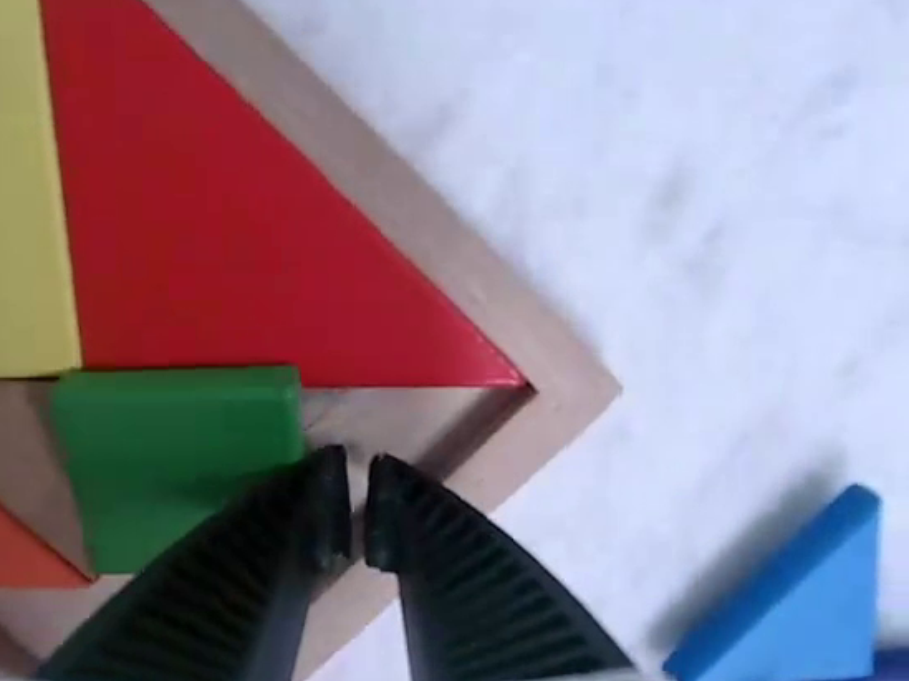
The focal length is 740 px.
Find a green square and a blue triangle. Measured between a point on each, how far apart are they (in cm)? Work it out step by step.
Green square: pixel (174, 456), depth ≈ 11.4 cm
Blue triangle: pixel (803, 603), depth ≈ 12.3 cm
Difference across the image ≈ 10.3 cm
Depth difference = 12.3 - 11.4 = 0.9 cm
Straight-line distance = √(difference across the image² + depth difference²) = √(10.3² + 0.9²) = 10.3 cm
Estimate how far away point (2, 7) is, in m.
0.102
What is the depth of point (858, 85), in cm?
11.0
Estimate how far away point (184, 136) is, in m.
0.105
